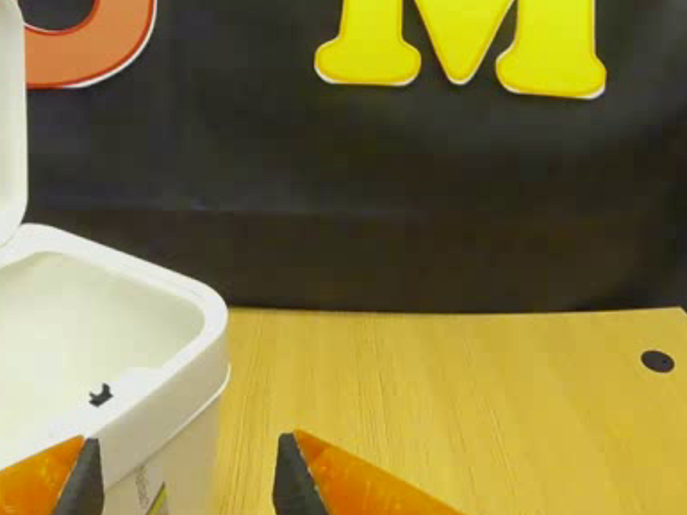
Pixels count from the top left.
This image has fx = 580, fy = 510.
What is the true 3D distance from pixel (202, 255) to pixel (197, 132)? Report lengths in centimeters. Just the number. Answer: 16.7
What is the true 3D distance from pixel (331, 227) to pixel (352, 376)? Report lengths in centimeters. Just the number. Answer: 19.6
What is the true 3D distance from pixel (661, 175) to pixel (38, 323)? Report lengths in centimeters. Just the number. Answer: 73.0
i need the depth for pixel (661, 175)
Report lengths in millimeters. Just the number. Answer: 669
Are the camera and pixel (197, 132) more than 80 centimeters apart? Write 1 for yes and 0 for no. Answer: 0
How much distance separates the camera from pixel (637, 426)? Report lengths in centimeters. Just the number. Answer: 58.1
